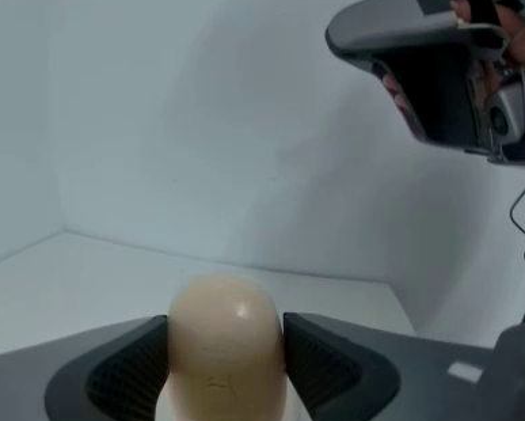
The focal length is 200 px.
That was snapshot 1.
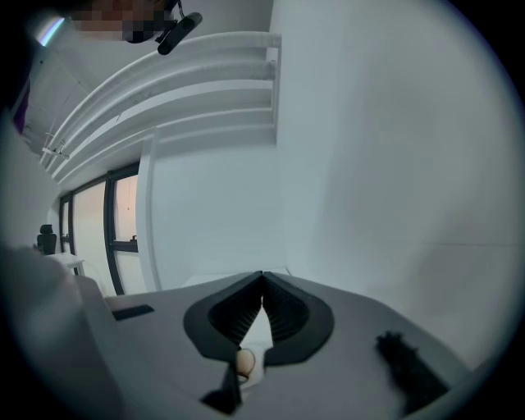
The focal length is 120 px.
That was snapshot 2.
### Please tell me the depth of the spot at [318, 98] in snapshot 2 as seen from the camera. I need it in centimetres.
27.2cm

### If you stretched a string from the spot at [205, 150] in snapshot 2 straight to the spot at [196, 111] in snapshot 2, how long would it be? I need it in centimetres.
41.8cm

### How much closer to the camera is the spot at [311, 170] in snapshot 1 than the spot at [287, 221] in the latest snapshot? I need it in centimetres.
35.0cm

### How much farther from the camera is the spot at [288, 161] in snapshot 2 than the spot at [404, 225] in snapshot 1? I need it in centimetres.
26.2cm

